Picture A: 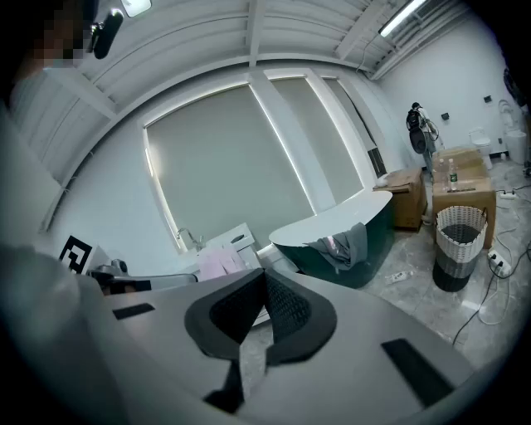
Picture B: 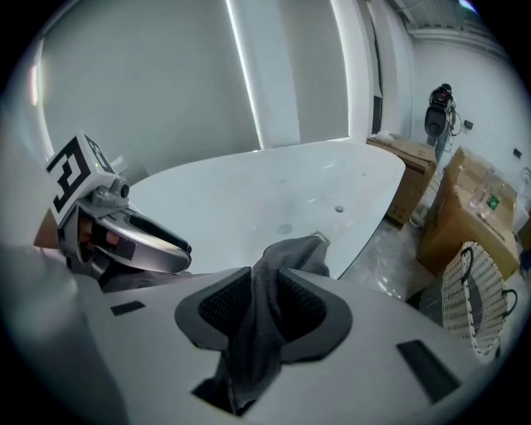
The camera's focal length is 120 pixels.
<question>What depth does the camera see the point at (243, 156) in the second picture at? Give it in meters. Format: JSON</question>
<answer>{"answer_m": 0.632}</answer>
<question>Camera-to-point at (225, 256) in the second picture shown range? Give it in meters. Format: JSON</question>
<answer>{"answer_m": 0.633}</answer>
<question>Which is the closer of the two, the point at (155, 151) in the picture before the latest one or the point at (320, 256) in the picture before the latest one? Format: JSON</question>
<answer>{"answer": "point at (320, 256) in the picture before the latest one"}</answer>
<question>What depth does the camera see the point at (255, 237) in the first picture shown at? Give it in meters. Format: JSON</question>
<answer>{"answer_m": 1.307}</answer>
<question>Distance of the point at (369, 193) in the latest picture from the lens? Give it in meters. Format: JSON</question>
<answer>{"answer_m": 0.646}</answer>
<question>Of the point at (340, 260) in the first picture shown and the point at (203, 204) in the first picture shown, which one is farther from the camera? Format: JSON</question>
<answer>{"answer": "point at (203, 204) in the first picture shown"}</answer>
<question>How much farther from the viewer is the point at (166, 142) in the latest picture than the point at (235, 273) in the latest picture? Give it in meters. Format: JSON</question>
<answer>{"answer_m": 0.478}</answer>
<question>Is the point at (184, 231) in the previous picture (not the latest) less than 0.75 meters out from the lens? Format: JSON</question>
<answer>{"answer": false}</answer>
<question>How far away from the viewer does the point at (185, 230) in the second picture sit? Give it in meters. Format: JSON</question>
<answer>{"answer_m": 0.517}</answer>
